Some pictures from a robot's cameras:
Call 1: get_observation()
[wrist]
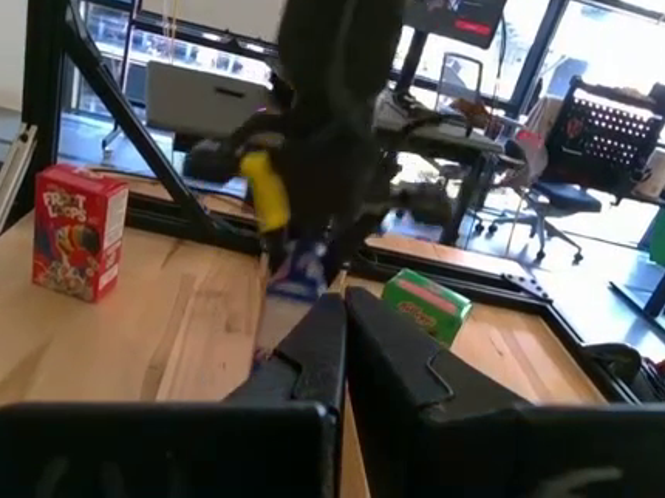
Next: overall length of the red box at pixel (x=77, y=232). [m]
It measures roughly 0.127 metres.

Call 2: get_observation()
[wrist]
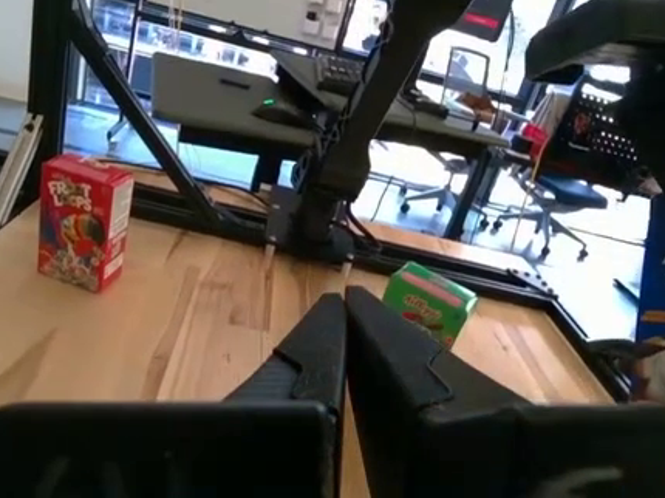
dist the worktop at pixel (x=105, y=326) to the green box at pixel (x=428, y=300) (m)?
Looks like 0.295 metres.

